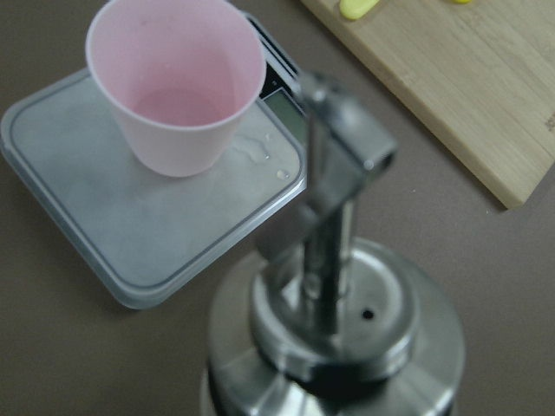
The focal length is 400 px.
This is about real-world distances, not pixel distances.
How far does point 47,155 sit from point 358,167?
0.208 meters

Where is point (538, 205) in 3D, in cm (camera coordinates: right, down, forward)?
(23.2, -0.1, 35.8)

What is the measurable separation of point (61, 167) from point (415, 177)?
261mm

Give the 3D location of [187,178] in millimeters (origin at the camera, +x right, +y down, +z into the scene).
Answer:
(-56, -18, 248)

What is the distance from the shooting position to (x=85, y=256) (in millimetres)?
232

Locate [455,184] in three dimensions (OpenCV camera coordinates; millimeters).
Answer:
(151, -19, 343)

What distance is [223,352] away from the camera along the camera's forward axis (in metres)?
0.126

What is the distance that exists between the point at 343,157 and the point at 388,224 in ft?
0.774

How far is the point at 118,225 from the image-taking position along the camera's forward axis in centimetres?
23.0

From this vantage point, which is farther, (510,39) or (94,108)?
(510,39)

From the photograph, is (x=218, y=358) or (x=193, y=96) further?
(x=193, y=96)

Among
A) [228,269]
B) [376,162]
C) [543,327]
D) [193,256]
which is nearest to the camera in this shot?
[376,162]

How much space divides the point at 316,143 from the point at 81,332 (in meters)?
0.215

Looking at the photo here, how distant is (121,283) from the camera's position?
0.223 metres

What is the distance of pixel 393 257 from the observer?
5.51 inches

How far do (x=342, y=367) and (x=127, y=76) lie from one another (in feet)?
0.587

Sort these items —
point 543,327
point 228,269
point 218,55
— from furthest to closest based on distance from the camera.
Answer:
point 543,327, point 228,269, point 218,55

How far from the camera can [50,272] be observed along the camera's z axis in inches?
9.80

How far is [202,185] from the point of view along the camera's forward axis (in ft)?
0.816

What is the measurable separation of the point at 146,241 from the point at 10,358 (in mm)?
104

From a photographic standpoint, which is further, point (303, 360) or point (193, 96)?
point (193, 96)

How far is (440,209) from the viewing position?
332 mm

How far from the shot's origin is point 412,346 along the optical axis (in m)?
0.121
